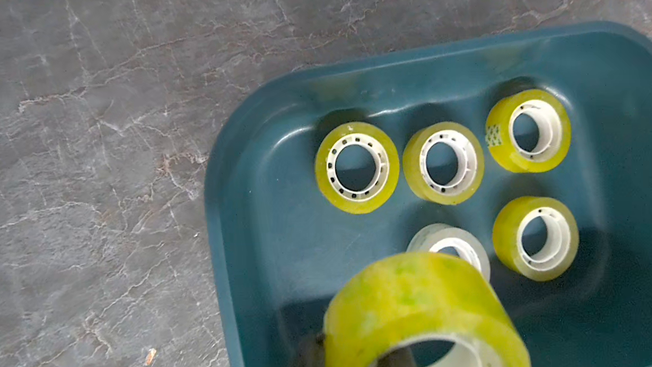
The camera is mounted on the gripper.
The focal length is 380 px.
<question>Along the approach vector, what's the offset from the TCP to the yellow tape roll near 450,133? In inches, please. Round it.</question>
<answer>6 in forward.</answer>
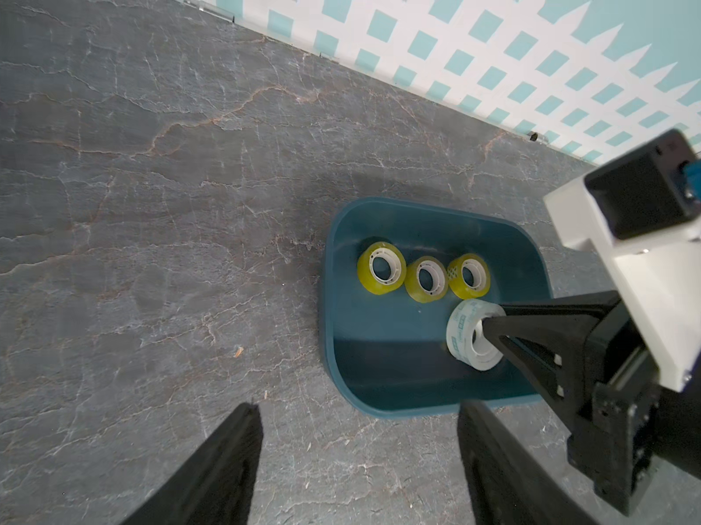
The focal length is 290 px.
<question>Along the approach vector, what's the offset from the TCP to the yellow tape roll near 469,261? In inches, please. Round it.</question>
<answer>10 in forward.</answer>
